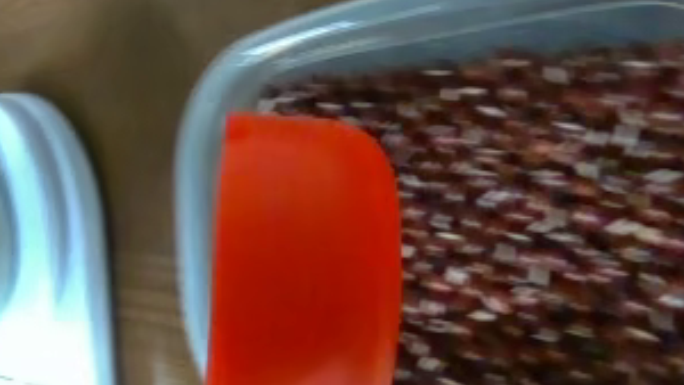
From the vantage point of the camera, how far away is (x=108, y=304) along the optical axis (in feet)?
1.180

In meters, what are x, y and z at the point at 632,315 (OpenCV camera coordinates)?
(0.065, 0.028, 0.181)

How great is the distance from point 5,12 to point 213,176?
0.953ft

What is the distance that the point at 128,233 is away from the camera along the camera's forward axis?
0.361 metres

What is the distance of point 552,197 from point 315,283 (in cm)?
10.4

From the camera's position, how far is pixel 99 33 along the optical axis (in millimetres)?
370

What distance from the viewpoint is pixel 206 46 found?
0.321 m

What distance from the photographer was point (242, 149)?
0.351ft

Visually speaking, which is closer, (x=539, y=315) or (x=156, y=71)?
(x=539, y=315)

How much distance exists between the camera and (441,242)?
20.3cm

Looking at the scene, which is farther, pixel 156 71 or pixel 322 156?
pixel 156 71

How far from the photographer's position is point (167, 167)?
1.114 feet

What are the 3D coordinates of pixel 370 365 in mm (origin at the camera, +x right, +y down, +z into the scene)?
(3, 24, 103)

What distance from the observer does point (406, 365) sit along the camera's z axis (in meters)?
0.208

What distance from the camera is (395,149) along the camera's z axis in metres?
0.205

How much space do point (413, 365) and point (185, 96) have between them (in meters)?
0.177

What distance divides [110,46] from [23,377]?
19.1cm

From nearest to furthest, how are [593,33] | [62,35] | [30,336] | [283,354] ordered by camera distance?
[283,354], [593,33], [30,336], [62,35]

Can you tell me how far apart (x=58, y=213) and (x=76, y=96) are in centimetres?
7.4

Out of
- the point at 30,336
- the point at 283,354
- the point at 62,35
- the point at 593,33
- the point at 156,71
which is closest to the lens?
the point at 283,354

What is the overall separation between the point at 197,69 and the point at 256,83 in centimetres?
12.3

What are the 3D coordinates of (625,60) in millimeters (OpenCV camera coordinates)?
(62, -29, 180)

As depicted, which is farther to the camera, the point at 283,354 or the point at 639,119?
the point at 639,119
